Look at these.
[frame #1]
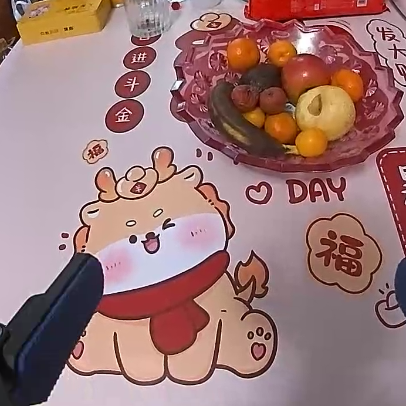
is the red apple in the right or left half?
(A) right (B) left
(A) right
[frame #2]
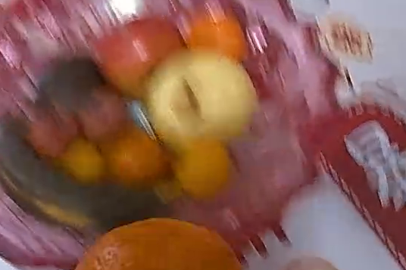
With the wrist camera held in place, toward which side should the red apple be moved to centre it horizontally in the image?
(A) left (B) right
(B) right
